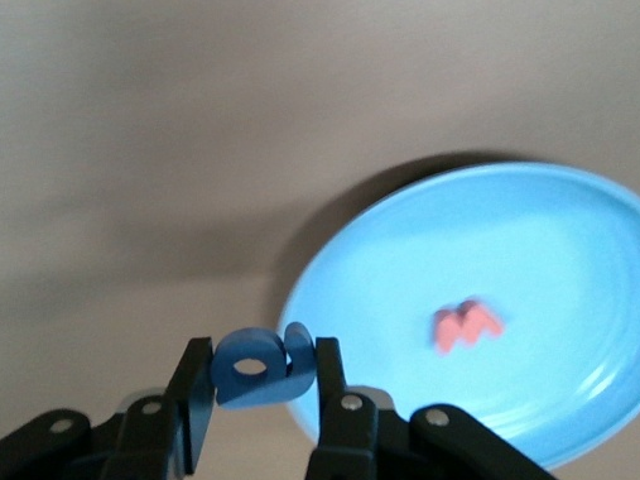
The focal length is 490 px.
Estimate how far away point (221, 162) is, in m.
0.221
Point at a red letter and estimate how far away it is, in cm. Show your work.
Pixel: (467, 325)
Opposite edges: (433, 335), (494, 314)
Size in the image = sqrt((494 - 433)^2 + (335 - 314)^2) = 65 px
True size: about 3.2 cm
Depth = focal length * true size / size in the image = 490 * 3.2 / 65 = 24.1 cm
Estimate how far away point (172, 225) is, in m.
0.233
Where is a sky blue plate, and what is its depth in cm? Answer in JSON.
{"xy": [547, 243], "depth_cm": 23.4}
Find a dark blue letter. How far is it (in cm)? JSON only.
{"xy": [254, 366], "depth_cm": 15.8}
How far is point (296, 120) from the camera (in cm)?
21.3
